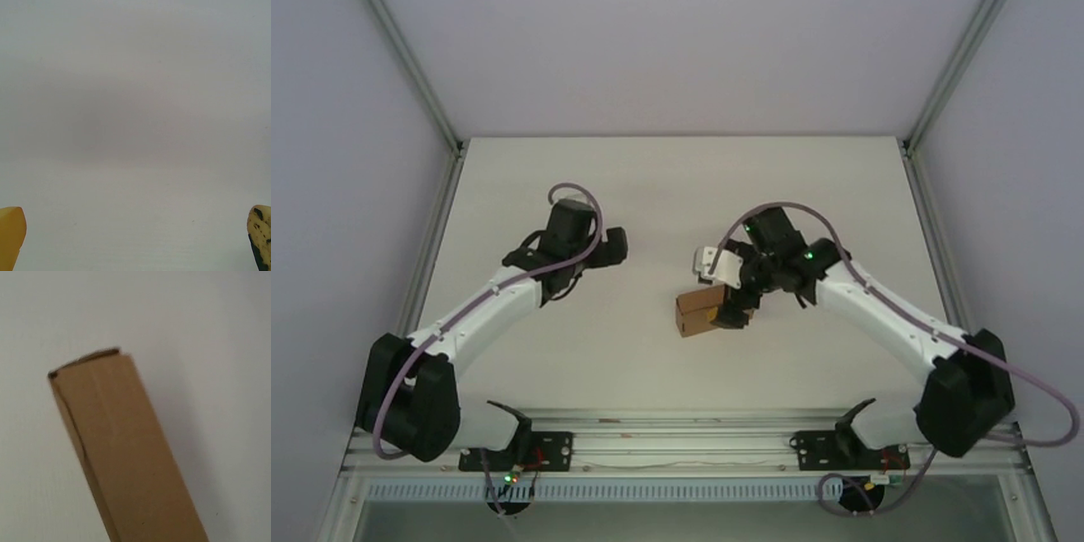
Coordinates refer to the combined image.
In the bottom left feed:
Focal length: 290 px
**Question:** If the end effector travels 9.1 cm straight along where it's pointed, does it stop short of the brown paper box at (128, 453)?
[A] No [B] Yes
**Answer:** [A] No

